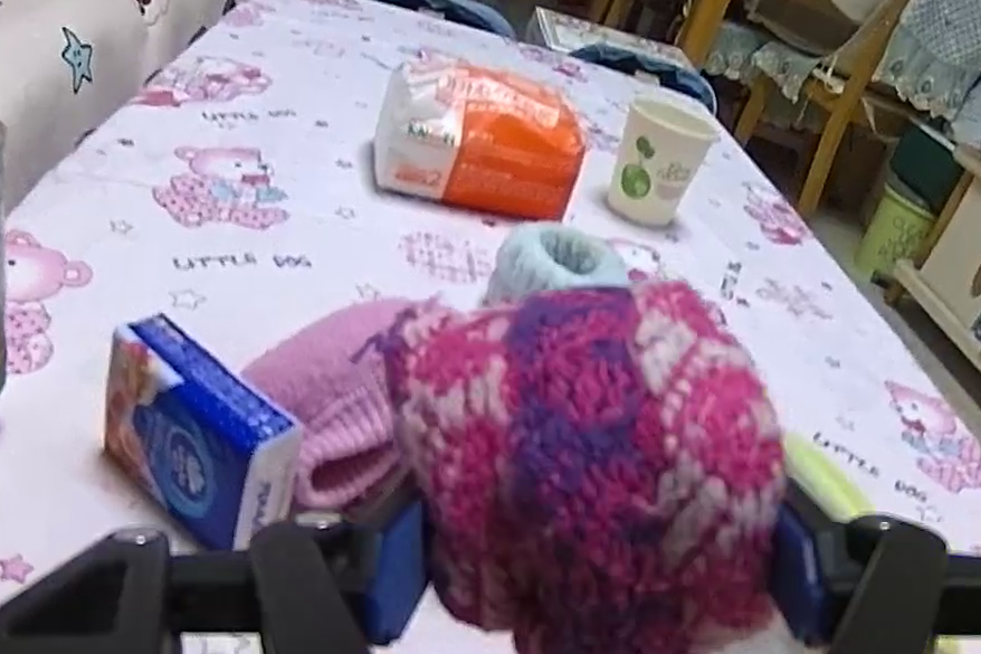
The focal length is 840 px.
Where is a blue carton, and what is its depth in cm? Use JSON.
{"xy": [189, 428], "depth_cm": 21.2}
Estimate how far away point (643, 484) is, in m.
0.11
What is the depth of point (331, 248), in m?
0.40
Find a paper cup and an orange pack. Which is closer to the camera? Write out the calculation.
Paper cup: pixel (666, 141), depth ≈ 54.8 cm
Orange pack: pixel (468, 135), depth ≈ 47.4 cm
Comparison: 47.4 < 54.8
Closer to the camera: orange pack
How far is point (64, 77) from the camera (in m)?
0.72
